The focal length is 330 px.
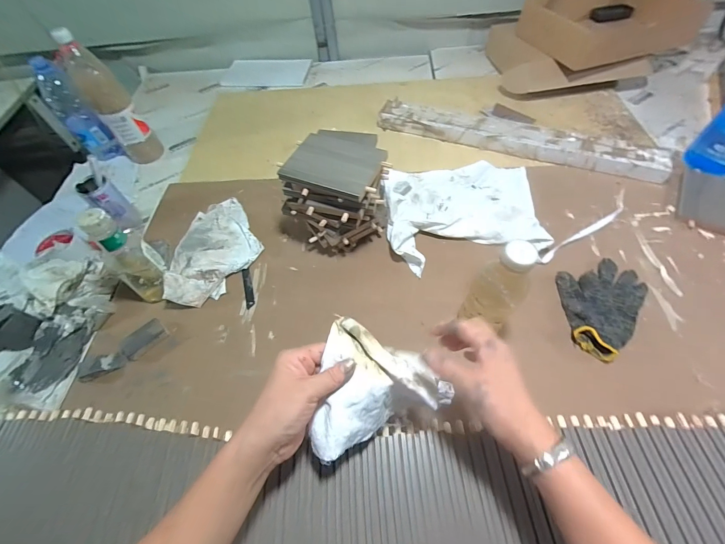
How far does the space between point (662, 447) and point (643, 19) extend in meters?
1.223

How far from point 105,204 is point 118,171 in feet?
0.828

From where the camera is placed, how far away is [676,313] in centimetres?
56.3

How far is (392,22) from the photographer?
1100 millimetres

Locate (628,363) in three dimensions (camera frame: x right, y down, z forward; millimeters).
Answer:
(413, 142, 518)

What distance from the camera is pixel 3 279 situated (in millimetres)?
670

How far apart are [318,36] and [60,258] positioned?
98.3 cm

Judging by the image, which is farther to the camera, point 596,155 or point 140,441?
point 596,155

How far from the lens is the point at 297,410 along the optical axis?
0.297 m

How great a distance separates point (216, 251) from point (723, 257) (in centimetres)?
95.8

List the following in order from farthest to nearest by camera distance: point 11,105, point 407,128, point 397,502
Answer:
1. point 11,105
2. point 407,128
3. point 397,502

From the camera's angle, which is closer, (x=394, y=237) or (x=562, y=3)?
(x=394, y=237)

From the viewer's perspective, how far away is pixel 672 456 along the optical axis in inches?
14.13

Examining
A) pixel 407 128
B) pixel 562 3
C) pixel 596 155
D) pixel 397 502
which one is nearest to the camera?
pixel 397 502

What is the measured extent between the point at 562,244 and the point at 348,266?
42.0cm

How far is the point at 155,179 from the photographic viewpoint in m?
0.907

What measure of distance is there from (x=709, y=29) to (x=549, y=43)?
0.699 meters

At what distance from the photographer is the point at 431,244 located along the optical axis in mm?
650

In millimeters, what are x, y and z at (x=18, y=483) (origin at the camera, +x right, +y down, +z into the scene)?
(-394, 242, 383)

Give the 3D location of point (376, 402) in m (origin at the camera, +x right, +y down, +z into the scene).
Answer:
(0.014, 0.134, 0.343)

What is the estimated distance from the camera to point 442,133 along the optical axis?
85.0cm

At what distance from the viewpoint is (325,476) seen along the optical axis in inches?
14.46

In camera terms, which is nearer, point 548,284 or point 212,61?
point 548,284
